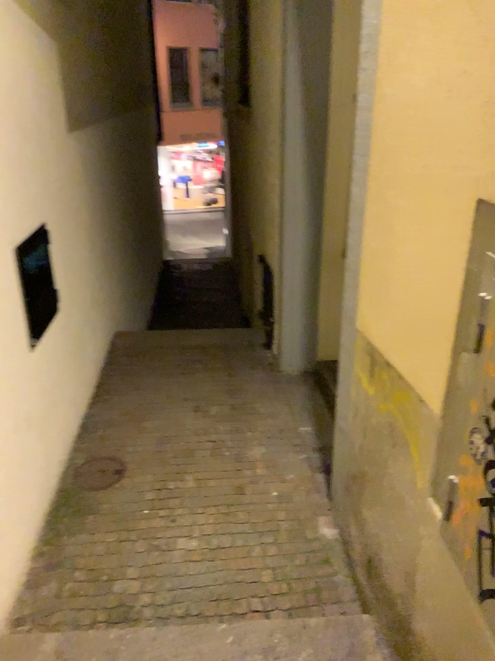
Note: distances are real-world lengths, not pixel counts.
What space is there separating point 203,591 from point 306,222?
2364 mm

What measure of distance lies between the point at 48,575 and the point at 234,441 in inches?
50.0

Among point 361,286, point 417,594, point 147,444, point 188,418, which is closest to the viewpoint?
point 417,594

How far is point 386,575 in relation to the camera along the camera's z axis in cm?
187

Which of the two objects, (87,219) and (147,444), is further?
(87,219)

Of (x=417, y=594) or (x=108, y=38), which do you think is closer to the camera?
(x=417, y=594)

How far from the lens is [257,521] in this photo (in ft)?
8.81

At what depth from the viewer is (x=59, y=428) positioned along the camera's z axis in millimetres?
2918

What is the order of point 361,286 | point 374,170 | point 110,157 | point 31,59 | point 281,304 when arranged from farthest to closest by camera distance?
point 110,157, point 281,304, point 31,59, point 361,286, point 374,170

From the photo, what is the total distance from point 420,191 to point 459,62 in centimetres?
35

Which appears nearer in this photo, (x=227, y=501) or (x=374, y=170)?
(x=374, y=170)

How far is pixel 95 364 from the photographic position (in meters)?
3.86

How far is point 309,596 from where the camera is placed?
2236mm

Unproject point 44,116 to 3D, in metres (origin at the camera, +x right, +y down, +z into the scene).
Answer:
(-1.01, -1.03, 2.75)

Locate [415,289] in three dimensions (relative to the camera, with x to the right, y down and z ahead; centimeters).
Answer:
(48, -10, 157)

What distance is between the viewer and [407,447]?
168 centimetres

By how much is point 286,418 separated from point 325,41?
2308 mm

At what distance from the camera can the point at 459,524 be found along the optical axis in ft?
4.33

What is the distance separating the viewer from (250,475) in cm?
302

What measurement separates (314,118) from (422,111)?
218 centimetres

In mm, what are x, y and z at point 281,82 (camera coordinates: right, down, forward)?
(233, -1616, 3697)

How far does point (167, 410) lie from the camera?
365 cm

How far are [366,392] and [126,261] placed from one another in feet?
10.7
